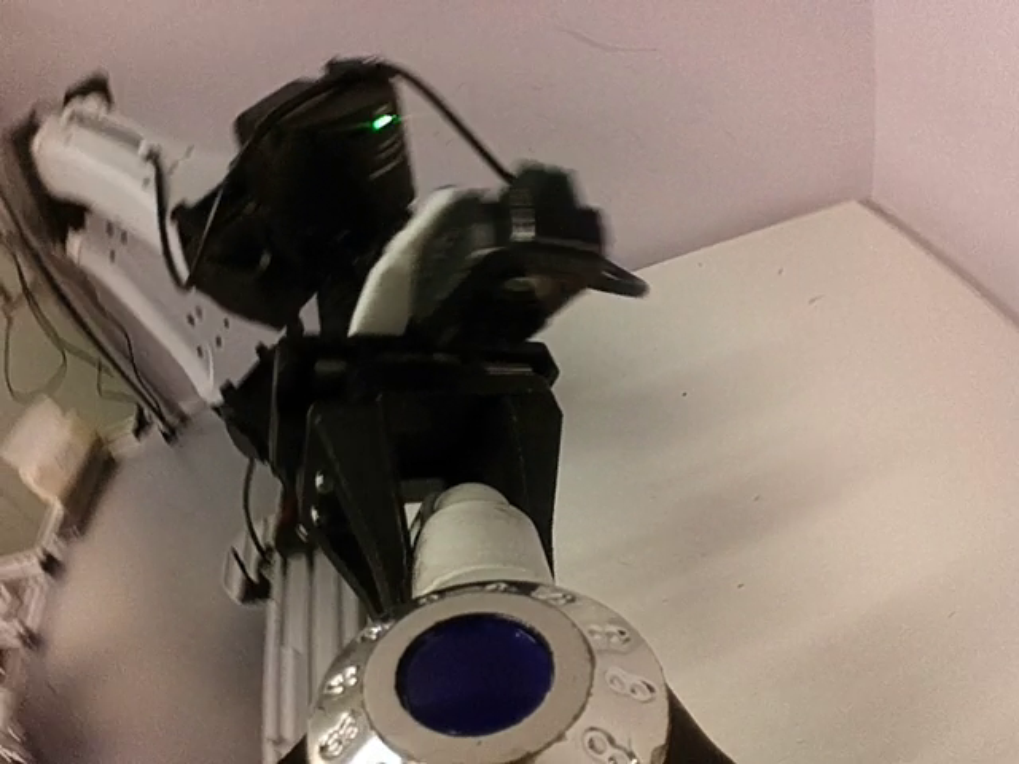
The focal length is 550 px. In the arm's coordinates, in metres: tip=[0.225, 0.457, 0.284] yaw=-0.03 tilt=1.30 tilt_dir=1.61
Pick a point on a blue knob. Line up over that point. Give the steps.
Blue knob: pixel (462, 653)
Spot straight below the gripper: (510, 657)
Offset right in the picture ~ -0.001 m
Offset up in the picture ~ -0.008 m
Picture right, in the arm's axes = (cos(yaw), sin(yaw)) = (cos(-0.03), sin(-0.03)) = (1.000, -0.030)
Picture up, in the arm's axes = (-sin(yaw), cos(yaw)) = (0.030, 1.000)
Move = offset right * picture right + offset up * picture up = -0.001 * (1.000, -0.030) + (-0.008) * (0.030, 1.000) = (-0.001, -0.008) m
Goal = tip + move = (0.225, 0.457) + (-0.001, -0.008) = (0.224, 0.449) m
Length of the move = sqrt((-0.001)**2 + (-0.008)**2) = 0.008 m
Already lined up (within 0.02 m)? 0.008 < 0.02, so yes
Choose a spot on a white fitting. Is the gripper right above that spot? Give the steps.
White fitting: pixel (475, 540)
Spot straight below the gripper: (510, 657)
Offset right in the picture ~ -0.010 m
Offset up in the picture ~ 0.032 m
Picture right, in the arm's axes = (cos(yaw), sin(yaw)) = (cos(-0.03), sin(-0.03)) = (1.000, -0.030)
Picture up, in the arm's axes = (-sin(yaw), cos(yaw)) = (0.030, 1.000)
Move = offset right * picture right + offset up * picture up = -0.010 * (1.000, -0.030) + 0.032 * (0.030, 1.000) = (-0.009, 0.032) m
Goal = tip + move = (0.225, 0.457) + (-0.009, 0.032) = (0.216, 0.489) m
Length of the move = sqrt((-0.009)**2 + 0.032**2) = 0.033 m
Lined up (within 0.02 m)? 0.033 >= 0.02, so no
